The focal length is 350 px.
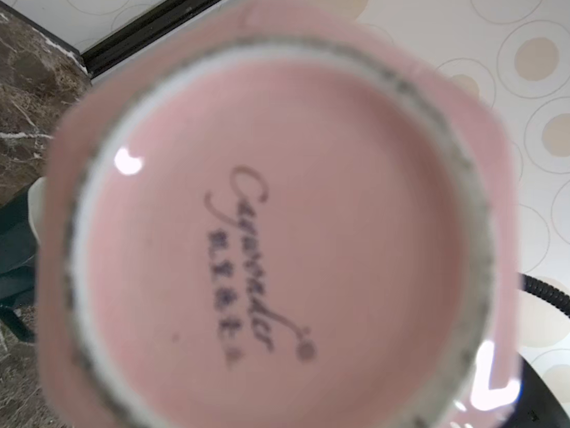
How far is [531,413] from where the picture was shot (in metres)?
0.19

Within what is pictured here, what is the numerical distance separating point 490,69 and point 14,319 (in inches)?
26.45

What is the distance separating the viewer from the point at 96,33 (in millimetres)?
620

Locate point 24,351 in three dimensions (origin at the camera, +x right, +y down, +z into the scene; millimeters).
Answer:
(-244, 120, 300)

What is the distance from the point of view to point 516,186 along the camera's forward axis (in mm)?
559

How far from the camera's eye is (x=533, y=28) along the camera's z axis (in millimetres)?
562

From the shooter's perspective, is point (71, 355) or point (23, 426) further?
point (23, 426)

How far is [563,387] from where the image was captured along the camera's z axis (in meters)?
0.54

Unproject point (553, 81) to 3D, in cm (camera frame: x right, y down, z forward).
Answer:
(39.2, -17.7, 55.6)

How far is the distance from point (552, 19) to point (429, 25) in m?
0.17

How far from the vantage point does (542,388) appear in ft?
0.64

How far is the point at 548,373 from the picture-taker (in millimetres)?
543

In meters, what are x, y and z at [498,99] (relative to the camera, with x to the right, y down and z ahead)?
(0.321, -0.158, 0.567)

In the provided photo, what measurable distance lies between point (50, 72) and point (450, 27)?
60.0 centimetres

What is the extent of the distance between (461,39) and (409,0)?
9.9cm

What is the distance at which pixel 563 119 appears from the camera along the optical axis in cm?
55.2

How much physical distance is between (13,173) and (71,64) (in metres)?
0.27

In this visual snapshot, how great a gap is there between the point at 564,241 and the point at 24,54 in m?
0.81

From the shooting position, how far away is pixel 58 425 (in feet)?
0.98
